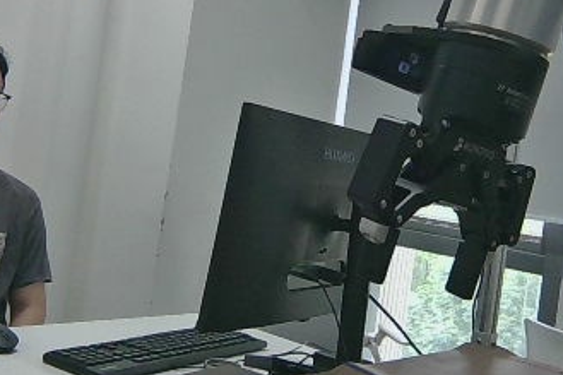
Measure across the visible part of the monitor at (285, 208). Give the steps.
True size ~ 31.1 cm
Endpoints: (267, 326), (300, 118)
Size in pixels = sqrt((300 - 267)**2 + (326 - 118)**2) = 211 px
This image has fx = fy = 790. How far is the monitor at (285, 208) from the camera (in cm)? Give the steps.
Distance = focal length * true size / size in pixels = 790 * 31.1 / 211 = 116.4 cm
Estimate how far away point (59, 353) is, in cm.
127.9
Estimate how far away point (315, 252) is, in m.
1.254
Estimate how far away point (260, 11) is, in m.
2.621
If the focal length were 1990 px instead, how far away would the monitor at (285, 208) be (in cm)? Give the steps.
Distance = focal length * true size / size in pixels = 1990 * 31.1 / 211 = 293.3 cm
